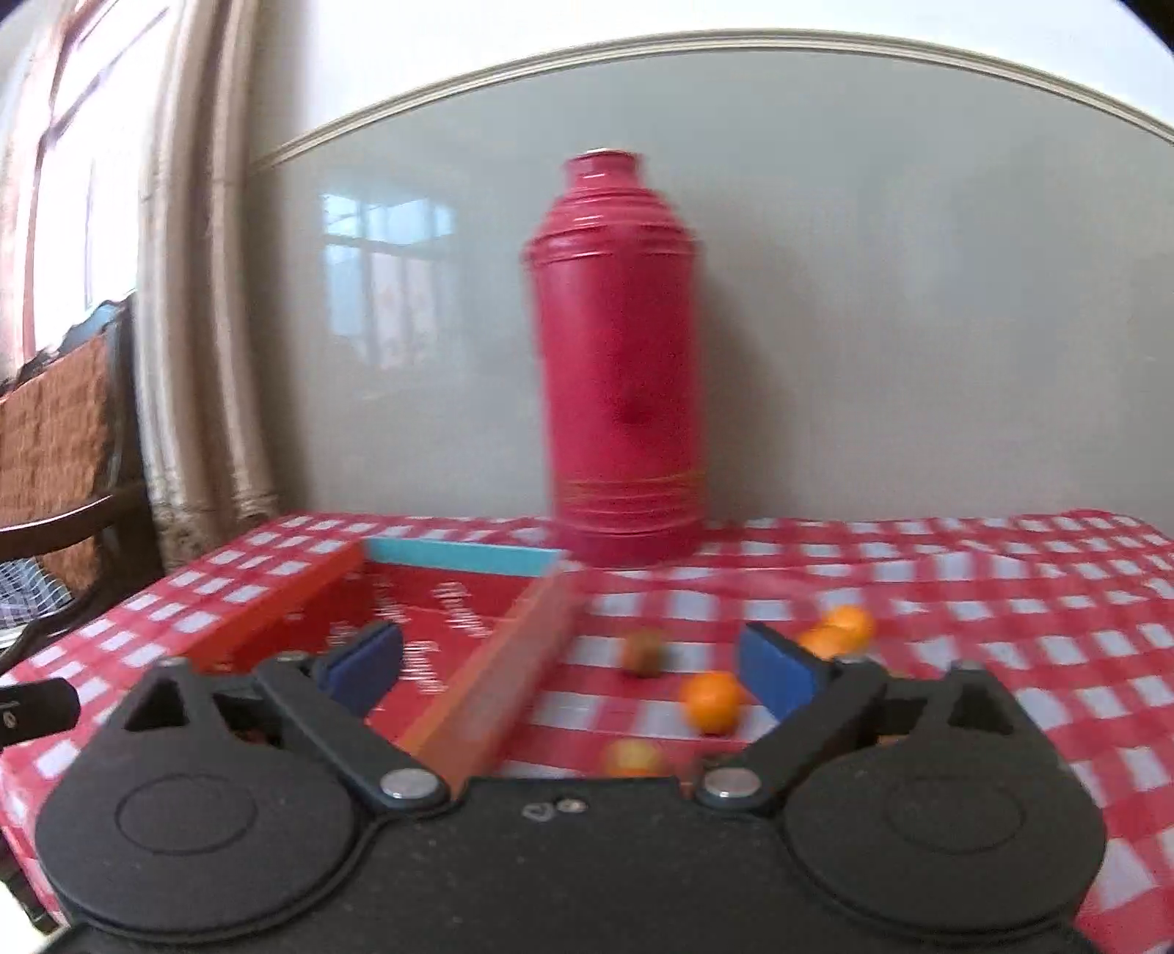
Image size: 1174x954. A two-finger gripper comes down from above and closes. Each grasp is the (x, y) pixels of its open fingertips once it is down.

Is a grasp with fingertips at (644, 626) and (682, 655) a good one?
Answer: No

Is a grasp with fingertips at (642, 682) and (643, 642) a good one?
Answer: Yes

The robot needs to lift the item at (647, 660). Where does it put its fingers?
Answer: [[605, 644], [694, 669]]

